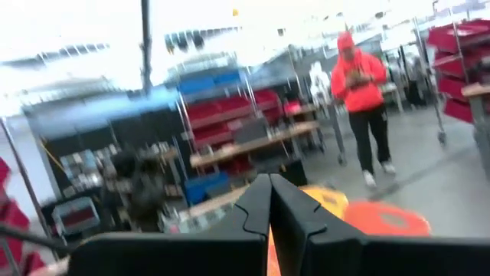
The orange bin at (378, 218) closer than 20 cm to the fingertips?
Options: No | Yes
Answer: No
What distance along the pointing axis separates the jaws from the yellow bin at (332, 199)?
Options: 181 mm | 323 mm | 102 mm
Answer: 323 mm
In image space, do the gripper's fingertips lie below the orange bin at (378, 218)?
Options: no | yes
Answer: no
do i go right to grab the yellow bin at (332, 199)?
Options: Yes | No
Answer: Yes
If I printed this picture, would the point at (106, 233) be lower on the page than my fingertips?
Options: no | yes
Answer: yes
